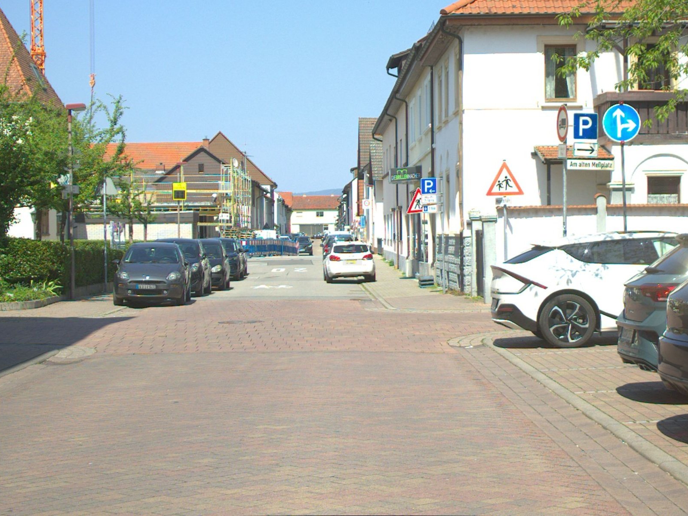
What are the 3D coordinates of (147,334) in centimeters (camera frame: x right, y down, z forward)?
(-309, 120, 2323)

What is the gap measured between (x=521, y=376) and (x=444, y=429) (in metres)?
5.21

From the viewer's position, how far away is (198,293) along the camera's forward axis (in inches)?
1370

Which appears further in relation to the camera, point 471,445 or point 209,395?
point 209,395

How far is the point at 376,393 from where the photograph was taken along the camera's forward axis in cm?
1435

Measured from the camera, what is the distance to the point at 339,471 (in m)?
9.50

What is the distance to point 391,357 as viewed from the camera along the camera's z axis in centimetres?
1888

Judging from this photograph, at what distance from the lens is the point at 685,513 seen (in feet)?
27.1

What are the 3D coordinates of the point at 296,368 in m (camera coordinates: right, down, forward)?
(-0.56, 1.28, 17.21)

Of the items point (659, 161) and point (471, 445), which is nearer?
point (471, 445)

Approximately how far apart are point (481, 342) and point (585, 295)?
2532 millimetres

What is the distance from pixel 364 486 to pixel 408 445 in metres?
1.80

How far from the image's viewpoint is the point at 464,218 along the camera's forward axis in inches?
1547

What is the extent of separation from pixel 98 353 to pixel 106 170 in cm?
2290

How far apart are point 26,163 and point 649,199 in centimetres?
1456

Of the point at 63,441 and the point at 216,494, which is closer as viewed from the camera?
the point at 216,494

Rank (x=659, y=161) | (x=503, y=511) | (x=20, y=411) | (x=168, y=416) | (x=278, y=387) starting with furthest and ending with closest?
1. (x=659, y=161)
2. (x=278, y=387)
3. (x=20, y=411)
4. (x=168, y=416)
5. (x=503, y=511)

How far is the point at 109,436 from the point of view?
11501 mm

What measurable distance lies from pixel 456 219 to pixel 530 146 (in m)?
6.51

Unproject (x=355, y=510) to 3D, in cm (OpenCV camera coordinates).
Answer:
(6, 139, 817)

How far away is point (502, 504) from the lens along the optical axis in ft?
27.3

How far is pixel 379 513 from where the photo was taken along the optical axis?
8.14 meters

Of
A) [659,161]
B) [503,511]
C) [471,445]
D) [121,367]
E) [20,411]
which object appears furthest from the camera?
[659,161]
